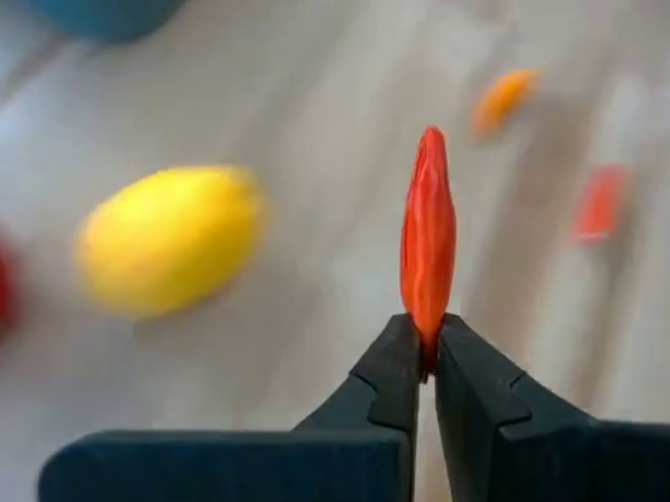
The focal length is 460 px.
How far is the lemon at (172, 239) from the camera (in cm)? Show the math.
Physical size ≈ 4.8 cm
Edge pixels: (148, 177), (196, 299)
Size in pixels = sqrt((196 - 148)^2 + (299 - 177)^2) = 131 px
Distance from the camera = focal length * physical size / size in pixels = 460 * 4.8 / 131 = 16.9 cm
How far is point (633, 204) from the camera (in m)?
0.280
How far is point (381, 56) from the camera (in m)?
0.261
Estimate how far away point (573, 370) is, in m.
0.235
